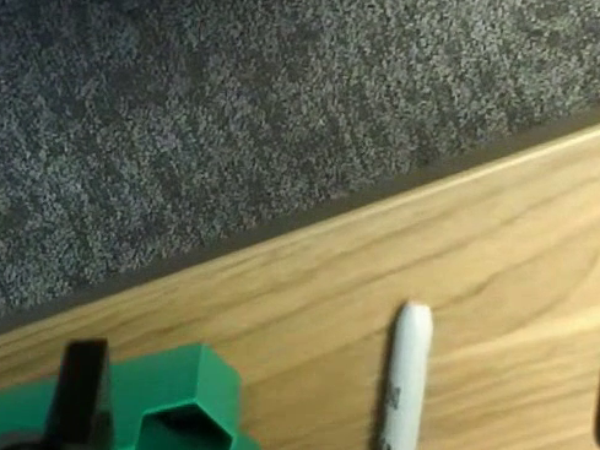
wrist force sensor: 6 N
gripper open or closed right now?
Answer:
Looks open
I'm wondering how far point column 436, row 86 is from the grey marker at column 398, row 435. Measure in centimetres.
Answer:
~79.3 cm
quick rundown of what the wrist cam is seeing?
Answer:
A light wood surface with a whitish marker lying on it, and a green angular piece with an opening at the lower left. Dark speckled carpet fills the area past the wood's edge. Dark gripper parts show at the left and right of the frame.
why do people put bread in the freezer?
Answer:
Freezing slows mold and staling, so the bread keeps longer.
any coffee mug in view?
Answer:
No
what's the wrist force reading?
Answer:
6 N
Give me the depth of the grey marker at column 398, row 435. Measure in centimetres.
Answer:
~28.1 cm
Please compare point column 145, row 291 and point column 436, row 86 and say which is nearer to the camera.
Answer:
point column 145, row 291
I'd like the distance from the camera to point column 297, row 31. Measure in centimetres.
Answer:
~100.8 cm
